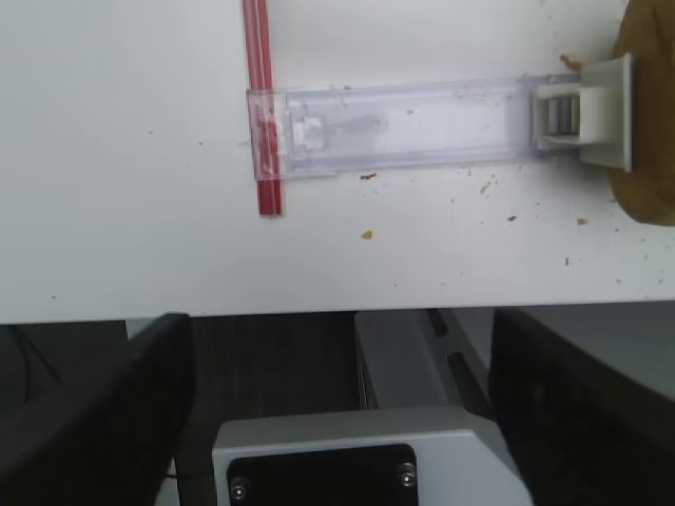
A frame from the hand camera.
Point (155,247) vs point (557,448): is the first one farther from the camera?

Yep.

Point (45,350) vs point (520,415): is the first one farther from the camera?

Yep.

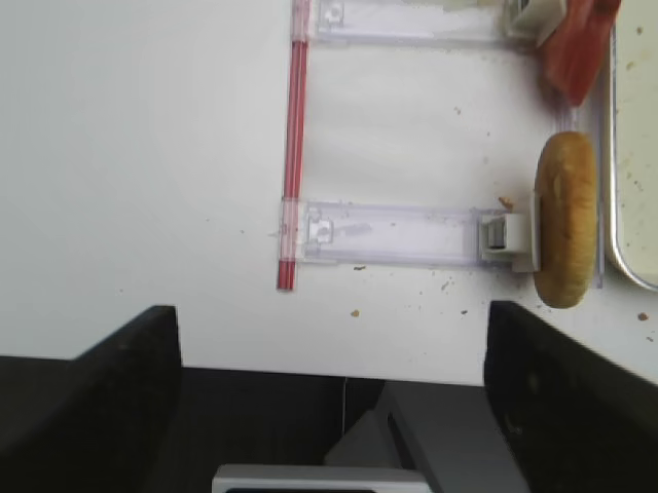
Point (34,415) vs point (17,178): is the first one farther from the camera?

Nope.

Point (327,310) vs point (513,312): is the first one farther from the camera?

Yep.

